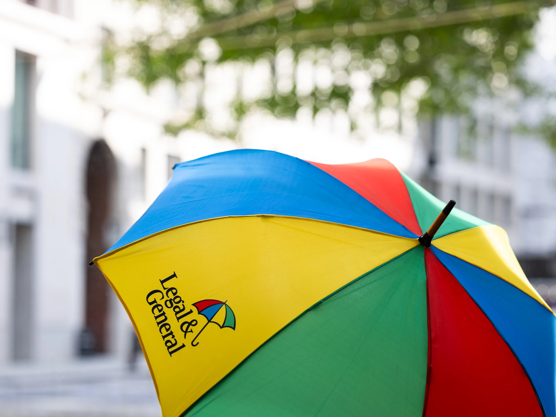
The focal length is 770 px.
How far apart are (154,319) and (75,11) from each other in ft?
52.2

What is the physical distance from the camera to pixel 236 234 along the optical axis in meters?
2.97

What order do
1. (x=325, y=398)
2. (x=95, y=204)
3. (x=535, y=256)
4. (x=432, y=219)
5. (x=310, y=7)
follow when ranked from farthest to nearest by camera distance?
(x=535, y=256) > (x=95, y=204) > (x=310, y=7) > (x=432, y=219) > (x=325, y=398)

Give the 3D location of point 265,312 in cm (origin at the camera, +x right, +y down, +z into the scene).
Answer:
(-4, 38, 283)

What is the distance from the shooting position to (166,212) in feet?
10.6

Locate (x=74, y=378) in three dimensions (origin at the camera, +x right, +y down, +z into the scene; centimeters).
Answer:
(-435, 365, 1642)

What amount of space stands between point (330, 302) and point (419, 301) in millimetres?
347

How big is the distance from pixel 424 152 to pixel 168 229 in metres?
37.5

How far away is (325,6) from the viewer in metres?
11.3

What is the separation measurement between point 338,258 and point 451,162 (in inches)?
1601

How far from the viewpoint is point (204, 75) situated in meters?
12.9

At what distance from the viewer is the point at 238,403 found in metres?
2.77

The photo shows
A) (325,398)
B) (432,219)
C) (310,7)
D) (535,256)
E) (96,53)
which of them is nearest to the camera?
(325,398)

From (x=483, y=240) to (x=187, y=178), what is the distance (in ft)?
4.38

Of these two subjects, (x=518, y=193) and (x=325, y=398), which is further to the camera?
(x=518, y=193)

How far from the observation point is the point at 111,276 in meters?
3.07

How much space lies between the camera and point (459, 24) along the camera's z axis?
38.1 feet

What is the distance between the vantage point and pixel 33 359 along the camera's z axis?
1907 cm

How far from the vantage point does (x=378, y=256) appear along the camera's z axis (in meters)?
2.91

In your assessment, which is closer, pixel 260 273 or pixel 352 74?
pixel 260 273

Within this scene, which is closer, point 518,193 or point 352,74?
point 352,74

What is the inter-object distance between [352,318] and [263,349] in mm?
348

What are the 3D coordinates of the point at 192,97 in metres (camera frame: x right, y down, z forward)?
(-2.64, -3.43, 23.72)
